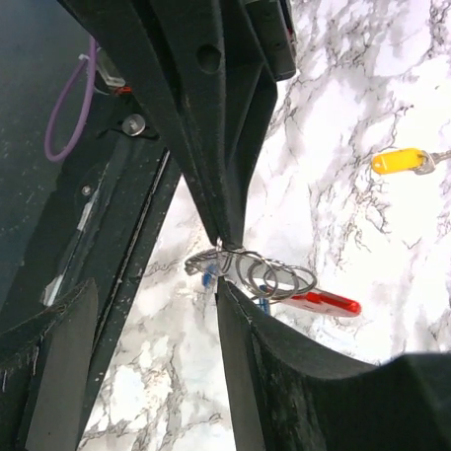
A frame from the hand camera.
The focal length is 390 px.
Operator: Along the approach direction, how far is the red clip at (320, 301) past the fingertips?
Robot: 1.9 cm.
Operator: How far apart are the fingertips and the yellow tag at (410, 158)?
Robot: 36.5 cm.
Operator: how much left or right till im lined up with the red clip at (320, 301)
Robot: Right 8.0 cm.
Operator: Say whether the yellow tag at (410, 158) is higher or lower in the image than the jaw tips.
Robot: Higher.
